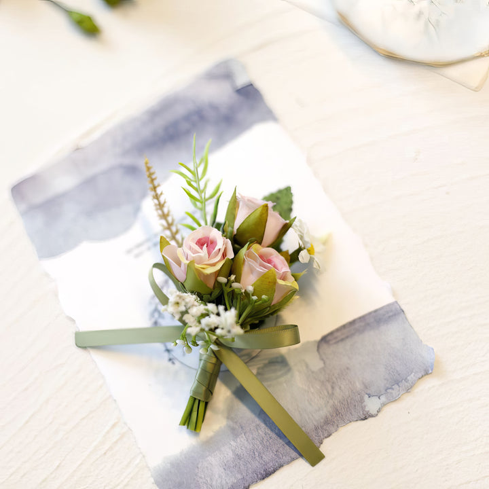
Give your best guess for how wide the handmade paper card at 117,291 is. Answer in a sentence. The true width of the handmade paper card at 117,291 is 12.0 cm.
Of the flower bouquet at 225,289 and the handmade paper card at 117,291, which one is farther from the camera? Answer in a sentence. When the handmade paper card at 117,291 and the flower bouquet at 225,289 are compared by camera distance, the farther is the handmade paper card.
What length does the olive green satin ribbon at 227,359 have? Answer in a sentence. The longest visible dimension of the olive green satin ribbon at 227,359 is 10.6 cm.
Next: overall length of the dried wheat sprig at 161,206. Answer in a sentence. Judging from the image, the dried wheat sprig at 161,206 is about 3.7 cm long.
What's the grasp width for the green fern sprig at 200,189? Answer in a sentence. The width of the green fern sprig at 200,189 is 1.5 cm.
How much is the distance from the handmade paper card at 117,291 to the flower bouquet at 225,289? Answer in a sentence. The vector from the handmade paper card at 117,291 to the flower bouquet at 225,289 has a length of 6.2 cm.
